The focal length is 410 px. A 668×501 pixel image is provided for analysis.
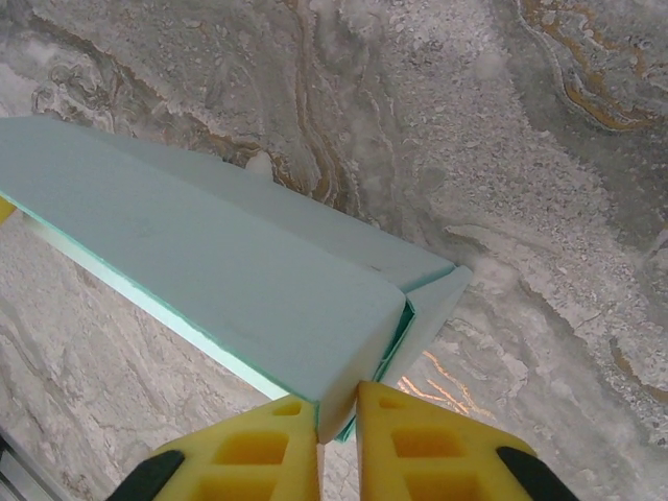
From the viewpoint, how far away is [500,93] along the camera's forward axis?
0.586 ft

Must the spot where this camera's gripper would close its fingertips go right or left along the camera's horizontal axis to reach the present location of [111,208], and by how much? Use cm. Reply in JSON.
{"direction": "left", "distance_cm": 6.9}

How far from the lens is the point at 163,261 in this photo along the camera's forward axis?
0.107m

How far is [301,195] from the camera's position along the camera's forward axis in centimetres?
21.6

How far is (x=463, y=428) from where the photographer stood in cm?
7.0

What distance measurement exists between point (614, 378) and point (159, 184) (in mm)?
190

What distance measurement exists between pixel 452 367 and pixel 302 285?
0.115 meters

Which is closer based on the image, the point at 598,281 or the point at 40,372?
the point at 598,281

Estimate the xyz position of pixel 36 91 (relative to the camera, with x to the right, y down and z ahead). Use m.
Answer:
(-0.235, -0.125, 0.316)

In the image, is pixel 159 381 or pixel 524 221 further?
pixel 159 381

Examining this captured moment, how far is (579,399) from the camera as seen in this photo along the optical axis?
170mm

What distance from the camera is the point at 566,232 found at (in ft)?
0.558

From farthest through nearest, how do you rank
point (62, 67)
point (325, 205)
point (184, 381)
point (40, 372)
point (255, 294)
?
point (40, 372), point (62, 67), point (184, 381), point (325, 205), point (255, 294)

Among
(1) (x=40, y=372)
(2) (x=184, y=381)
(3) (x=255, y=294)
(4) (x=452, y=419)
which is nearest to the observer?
(4) (x=452, y=419)

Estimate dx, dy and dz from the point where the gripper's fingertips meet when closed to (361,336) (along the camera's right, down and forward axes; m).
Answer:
(0.005, -0.016, 0.001)

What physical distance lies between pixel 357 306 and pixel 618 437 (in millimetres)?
140

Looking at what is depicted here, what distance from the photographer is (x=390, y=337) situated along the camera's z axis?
11.2 centimetres

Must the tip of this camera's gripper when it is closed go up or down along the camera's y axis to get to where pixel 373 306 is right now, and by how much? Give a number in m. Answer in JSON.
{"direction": "up", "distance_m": 0.021}

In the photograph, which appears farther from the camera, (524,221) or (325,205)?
(325,205)

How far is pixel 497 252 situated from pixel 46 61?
0.352m

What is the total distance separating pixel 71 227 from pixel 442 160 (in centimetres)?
15.0

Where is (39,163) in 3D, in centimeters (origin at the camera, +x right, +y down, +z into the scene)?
(-10.0, -3.0, 13.7)

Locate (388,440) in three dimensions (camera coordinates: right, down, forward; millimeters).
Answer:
(9, 31, 67)

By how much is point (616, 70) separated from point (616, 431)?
146 mm

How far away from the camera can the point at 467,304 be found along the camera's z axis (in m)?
0.188

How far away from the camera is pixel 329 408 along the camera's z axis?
0.087 metres

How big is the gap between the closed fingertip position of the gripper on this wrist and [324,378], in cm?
1.4
